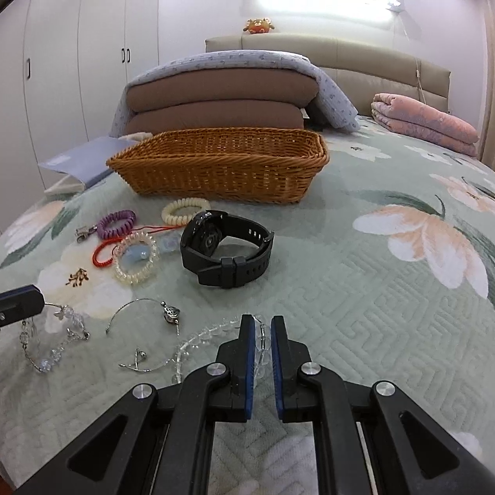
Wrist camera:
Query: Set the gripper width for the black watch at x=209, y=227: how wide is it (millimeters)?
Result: 66 mm
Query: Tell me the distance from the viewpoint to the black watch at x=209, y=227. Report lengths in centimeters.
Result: 19 cm
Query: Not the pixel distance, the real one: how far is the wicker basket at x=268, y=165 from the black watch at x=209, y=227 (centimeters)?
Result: 9 cm
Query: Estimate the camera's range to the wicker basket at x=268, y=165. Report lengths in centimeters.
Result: 23 cm
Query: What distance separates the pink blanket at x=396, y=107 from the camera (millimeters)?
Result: 896 mm
